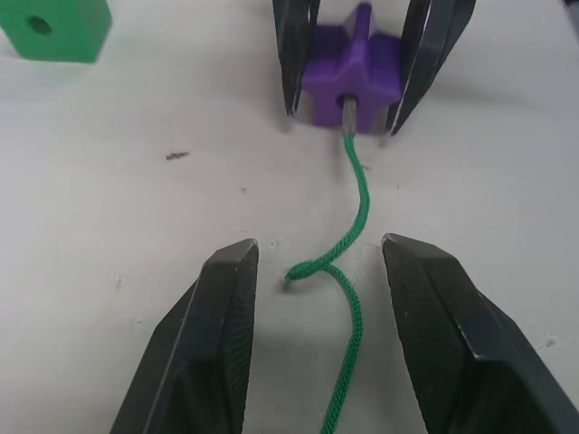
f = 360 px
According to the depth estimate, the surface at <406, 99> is 11.2 cm from the camera.
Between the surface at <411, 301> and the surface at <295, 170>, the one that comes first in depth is the surface at <411, 301>.
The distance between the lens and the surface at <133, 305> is 9.8 cm.
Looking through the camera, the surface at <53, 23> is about 12.6 cm away.
